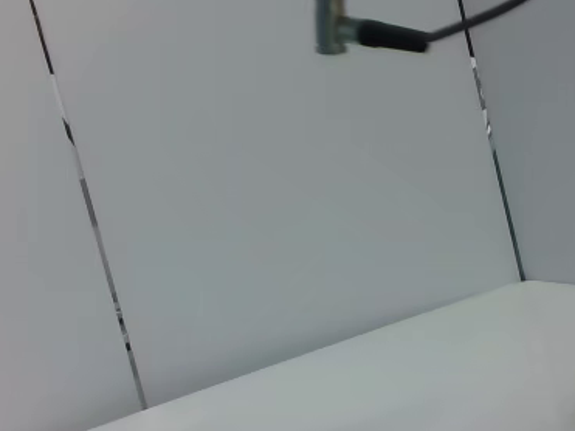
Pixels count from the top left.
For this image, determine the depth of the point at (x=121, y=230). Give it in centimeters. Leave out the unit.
86.4

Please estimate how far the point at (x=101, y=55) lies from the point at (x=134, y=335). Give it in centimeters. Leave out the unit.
25.6

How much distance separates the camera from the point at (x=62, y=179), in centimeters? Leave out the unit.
84.8

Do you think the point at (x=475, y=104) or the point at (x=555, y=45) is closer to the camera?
point at (x=555, y=45)

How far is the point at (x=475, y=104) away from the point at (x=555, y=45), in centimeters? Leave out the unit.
14.2

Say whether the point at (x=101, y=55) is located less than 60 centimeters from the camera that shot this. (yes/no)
no

